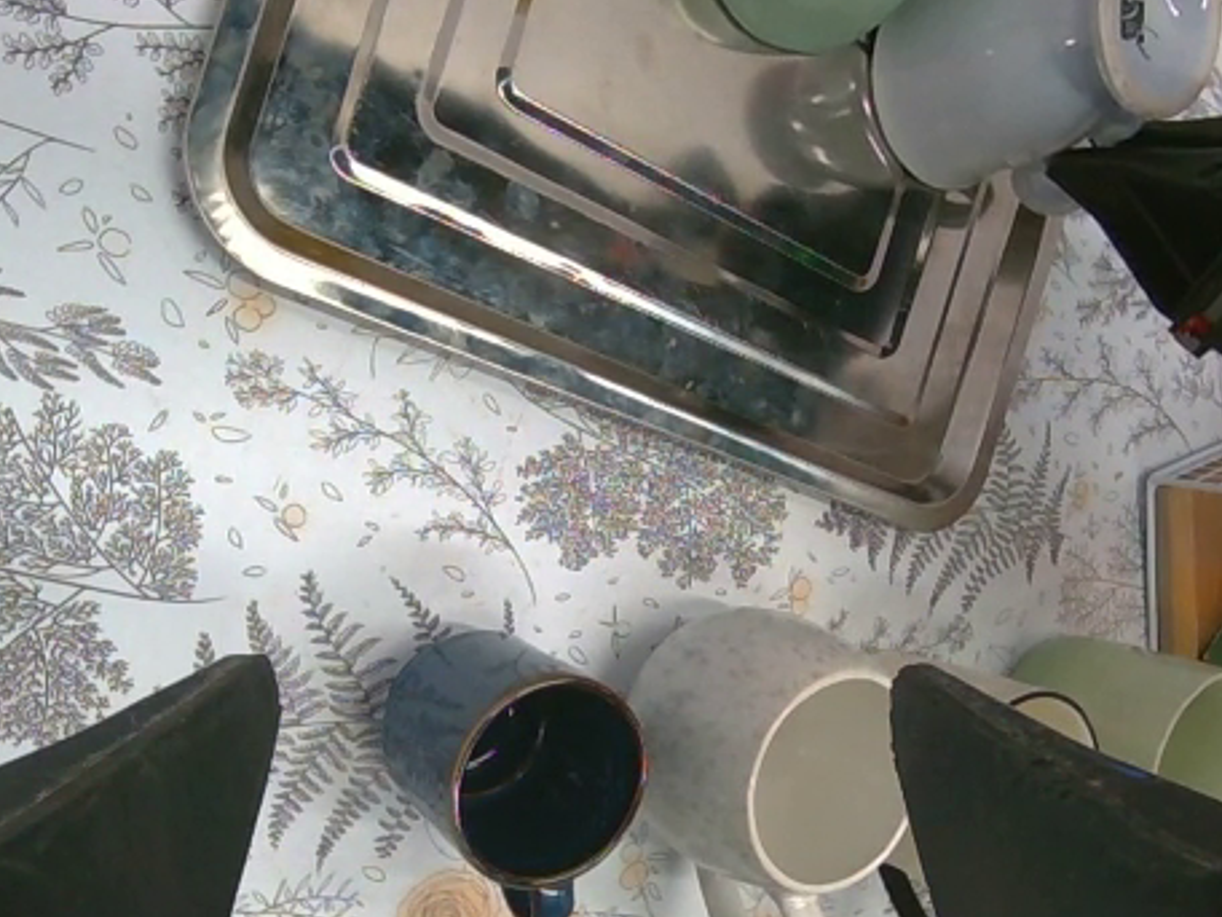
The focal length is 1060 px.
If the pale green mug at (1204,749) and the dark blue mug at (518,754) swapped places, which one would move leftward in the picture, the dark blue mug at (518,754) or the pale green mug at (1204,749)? The pale green mug.
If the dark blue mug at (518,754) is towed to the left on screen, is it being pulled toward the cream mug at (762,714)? No.
